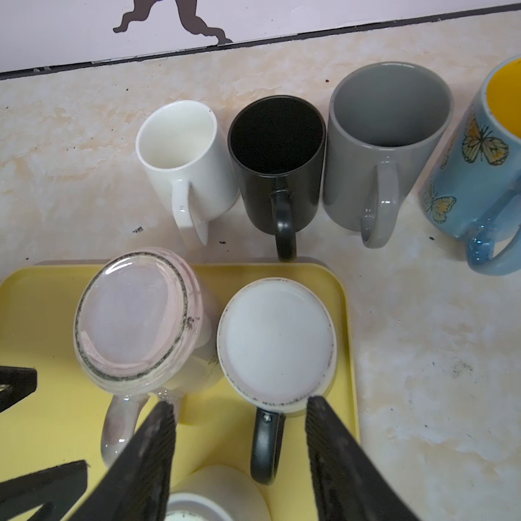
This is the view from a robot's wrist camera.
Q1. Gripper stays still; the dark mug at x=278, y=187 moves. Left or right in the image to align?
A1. left

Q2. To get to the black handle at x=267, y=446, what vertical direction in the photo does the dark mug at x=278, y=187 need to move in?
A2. down

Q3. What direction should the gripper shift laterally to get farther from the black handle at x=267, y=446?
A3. left

